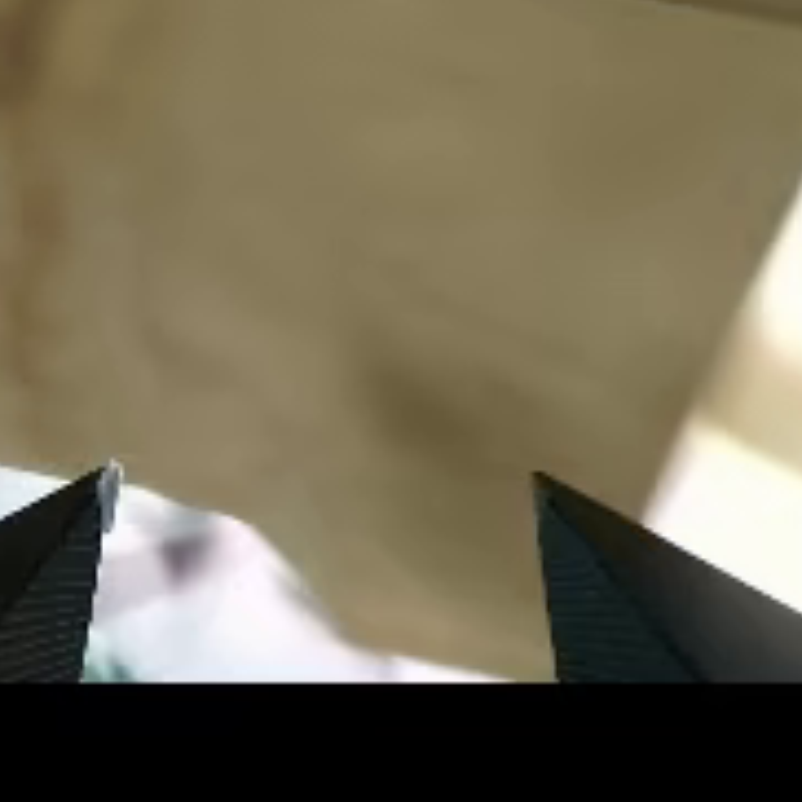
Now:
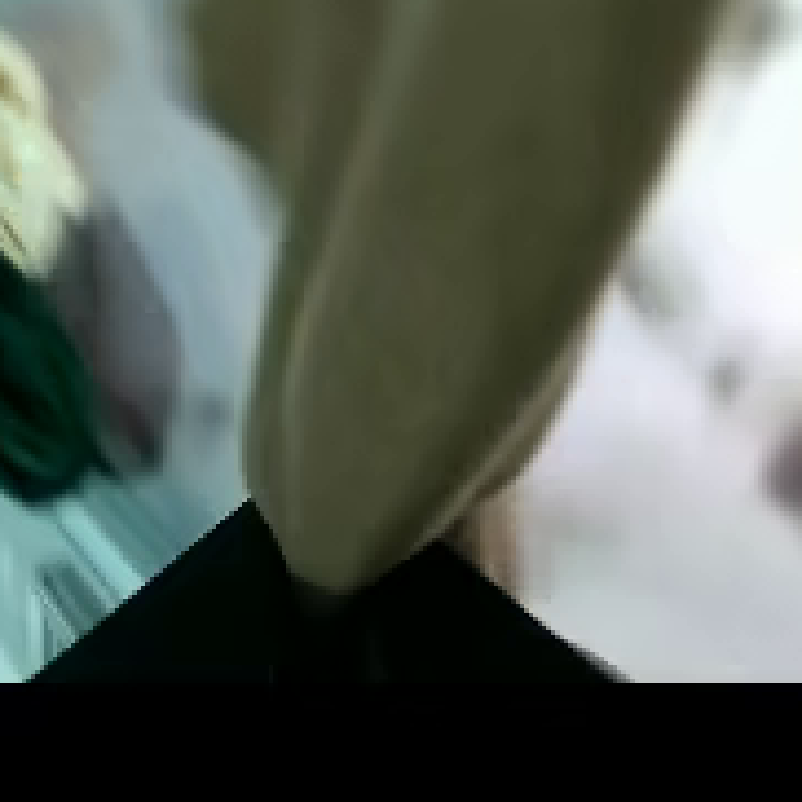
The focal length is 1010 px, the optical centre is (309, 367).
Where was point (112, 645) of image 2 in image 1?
on the gripper
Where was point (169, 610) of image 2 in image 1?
on the gripper
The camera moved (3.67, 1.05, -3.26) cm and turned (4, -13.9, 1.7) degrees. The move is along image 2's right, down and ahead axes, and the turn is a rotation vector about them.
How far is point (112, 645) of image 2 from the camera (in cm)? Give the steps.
Same point in image 1: it moves with the camera, so can't triangulate
Depth by eye ≈ 14.9 cm
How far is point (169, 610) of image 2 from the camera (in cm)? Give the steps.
Same point in image 1: it moves with the camera, so can't triangulate
Depth by eye ≈ 16.1 cm
